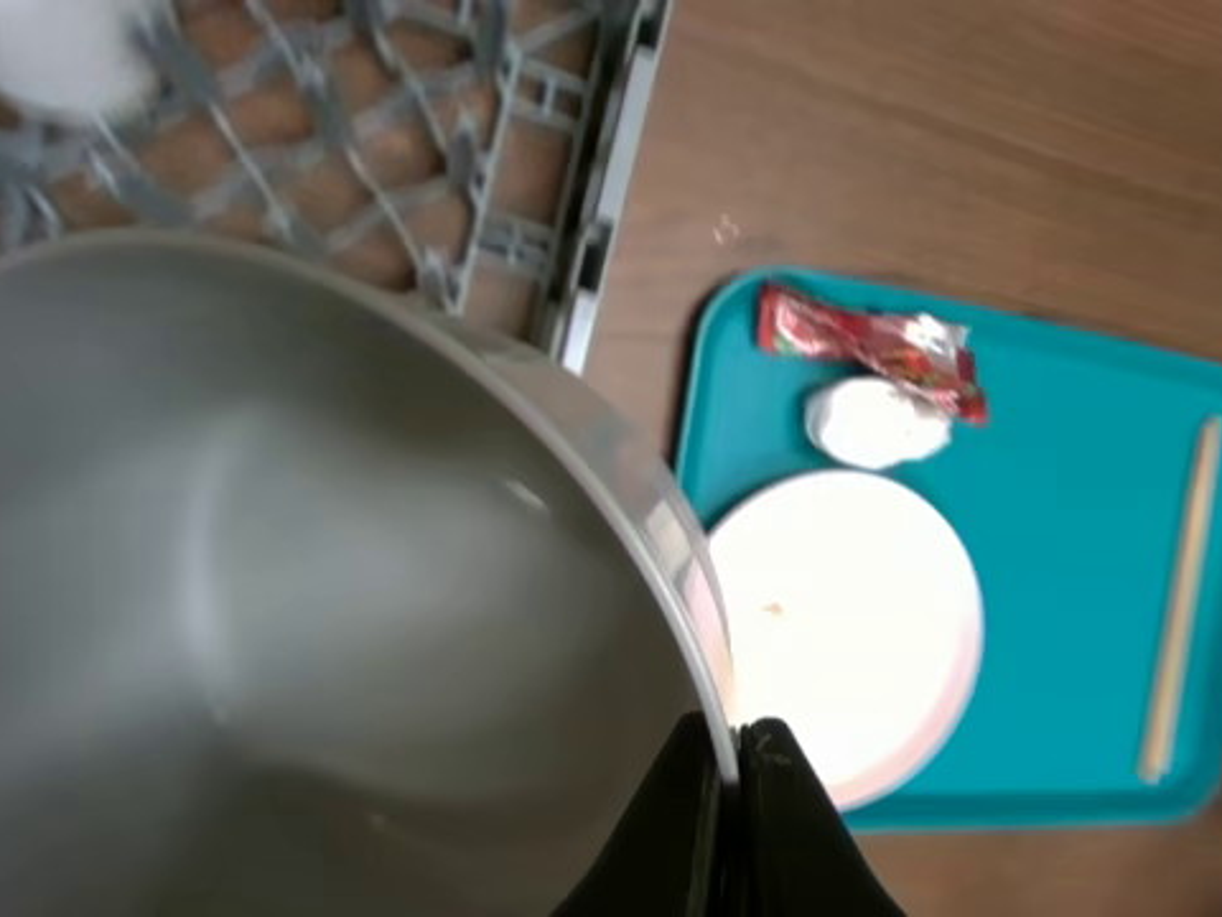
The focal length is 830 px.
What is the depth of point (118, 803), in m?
0.119
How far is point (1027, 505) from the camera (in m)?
0.510
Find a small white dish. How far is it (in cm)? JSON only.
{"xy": [841, 559], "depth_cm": 46.1}
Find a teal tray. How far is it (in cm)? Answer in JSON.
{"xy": [1055, 485], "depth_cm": 51.6}
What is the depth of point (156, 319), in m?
0.101
